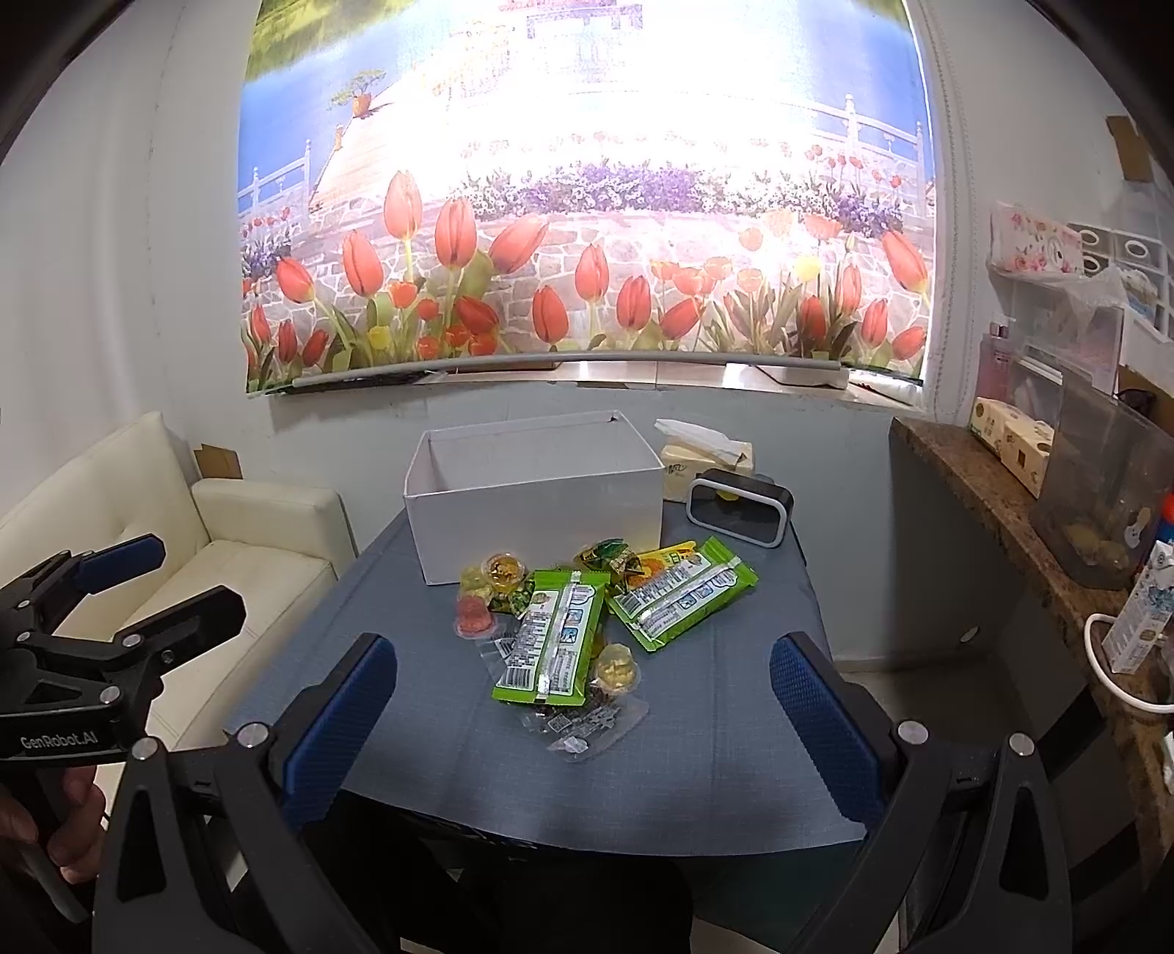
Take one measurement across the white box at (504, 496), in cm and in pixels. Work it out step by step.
Real span: about 28.0 cm
Edges: (407, 512), (662, 471)
Span in the image = sqrt((662 - 407)^2 + (512 - 471)^2) = 258 px
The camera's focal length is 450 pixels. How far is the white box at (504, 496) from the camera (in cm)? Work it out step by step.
Depth = focal length * real span / span in the image = 450 * 28.0 / 258 = 48.8 cm
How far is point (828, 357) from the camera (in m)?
0.708
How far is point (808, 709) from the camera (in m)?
0.087
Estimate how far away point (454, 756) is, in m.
0.318
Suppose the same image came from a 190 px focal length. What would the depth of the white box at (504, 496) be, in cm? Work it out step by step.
Depth = focal length * real span / span in the image = 190 * 28.0 / 258 = 20.6 cm
